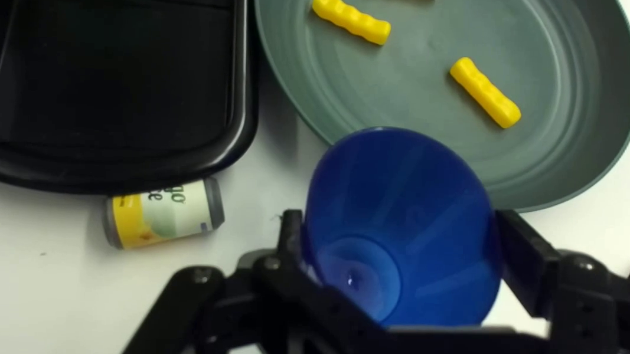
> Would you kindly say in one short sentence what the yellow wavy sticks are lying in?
The yellow wavy sticks are lying in a round gray-green dish.
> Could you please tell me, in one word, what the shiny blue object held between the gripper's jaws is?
Cup
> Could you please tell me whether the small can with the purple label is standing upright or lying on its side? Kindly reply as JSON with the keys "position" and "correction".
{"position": "lying on its side", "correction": "The can's label is not purple; it is yellow and off-white."}
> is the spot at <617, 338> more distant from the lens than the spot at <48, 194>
no
